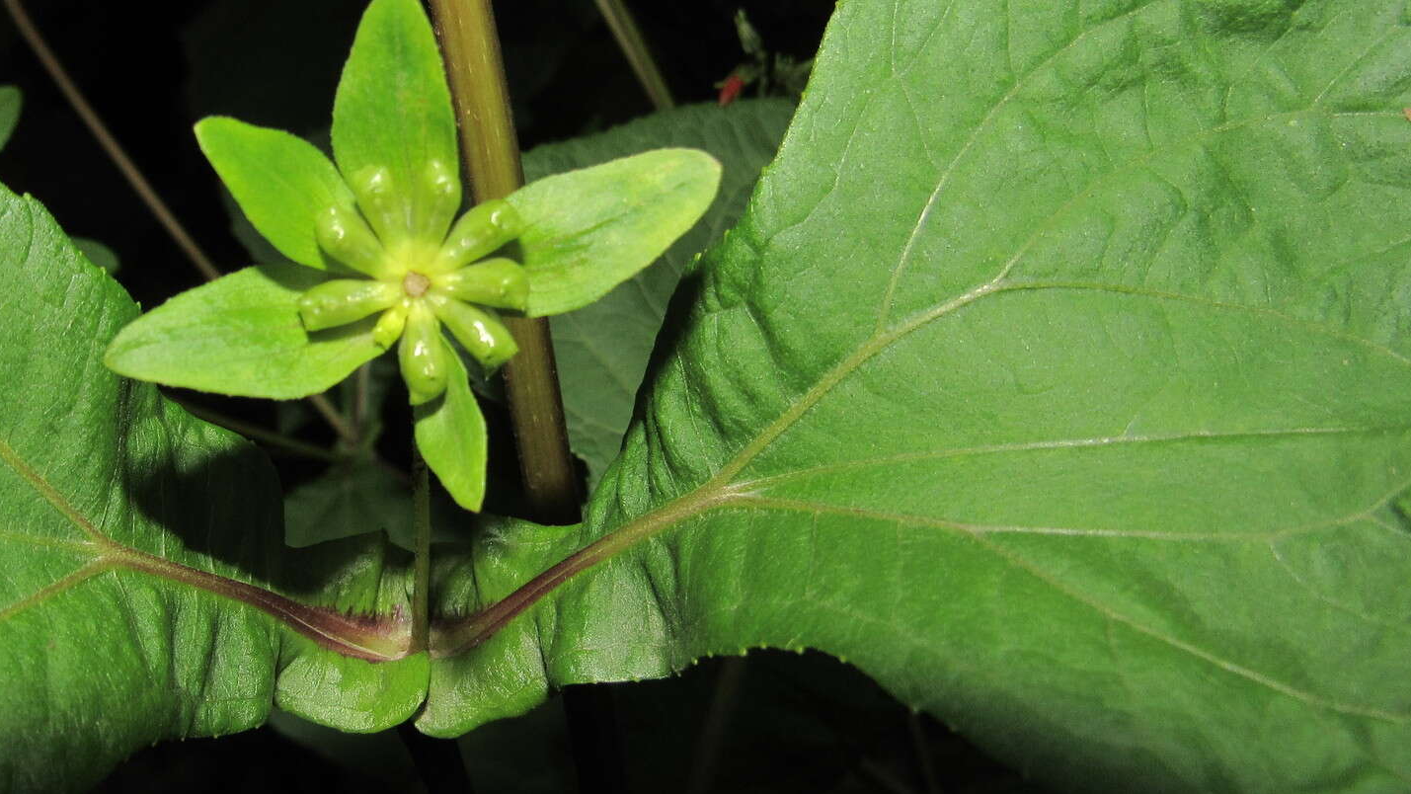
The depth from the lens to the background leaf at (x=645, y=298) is 0.139 m.
